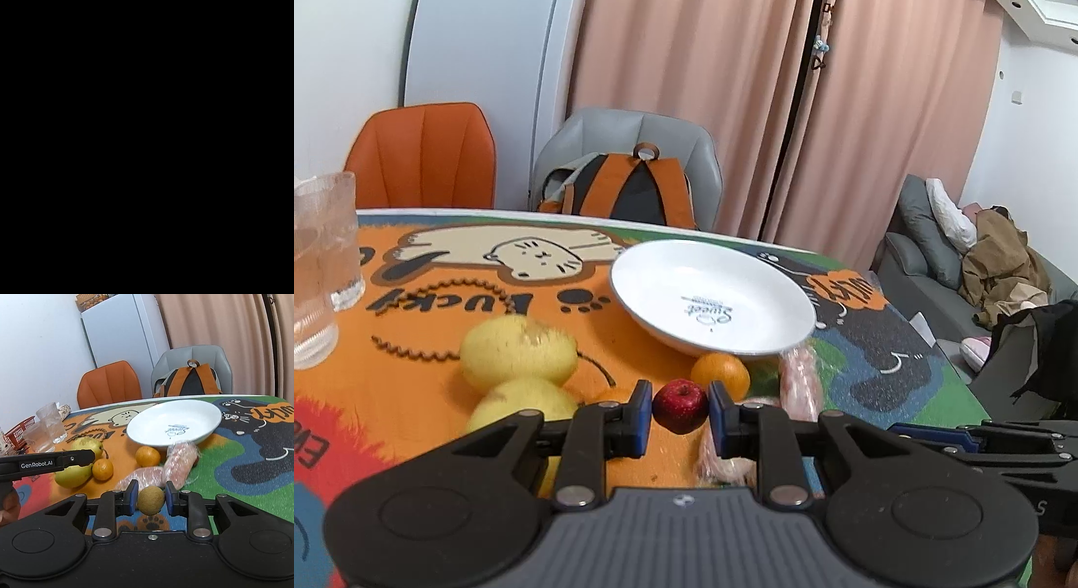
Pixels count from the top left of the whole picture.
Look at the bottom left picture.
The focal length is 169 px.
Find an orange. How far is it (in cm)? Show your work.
Pixel: (148, 456)
Edge pixels: (135, 457), (160, 455)
Size in pixels = √((160 − 135)² + (457 − 455)²) = 25 px
Actual size ≈ 4.3 cm
Distance = focal length × actual size ÷ size in pixels = 169 × 4.3 ÷ 25 = 29.1 cm
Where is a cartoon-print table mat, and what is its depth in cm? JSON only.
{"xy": [261, 486], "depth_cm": 20.4}
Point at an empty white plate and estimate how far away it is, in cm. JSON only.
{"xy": [207, 411], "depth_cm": 37.7}
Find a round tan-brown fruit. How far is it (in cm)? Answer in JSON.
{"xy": [150, 500], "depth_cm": 11.8}
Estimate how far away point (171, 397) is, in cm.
59.8
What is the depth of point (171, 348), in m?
1.429
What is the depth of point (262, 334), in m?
1.012
